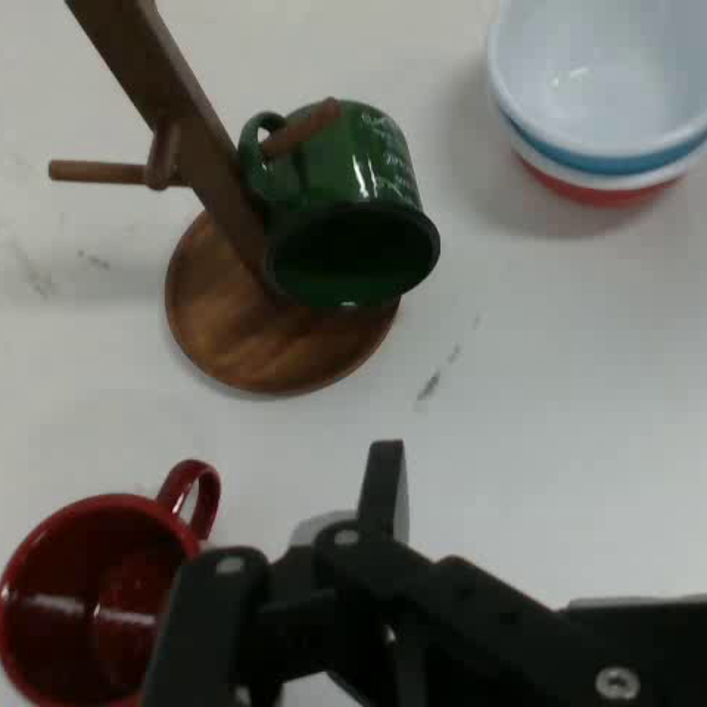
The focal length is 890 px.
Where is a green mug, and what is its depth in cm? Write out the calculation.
Location: (352, 239)
Edge pixels: (266, 220), (417, 187)
Apparent size = sqrt((417 - 266)^2 + (220 - 187)^2) = 155 px
Physical size: about 7.8 cm
Distance from the camera = focal length * physical size / apparent size = 890 * 7.8 / 155 = 44.8 cm
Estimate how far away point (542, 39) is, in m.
0.53
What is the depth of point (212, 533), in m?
0.50
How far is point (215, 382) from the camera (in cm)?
53.0
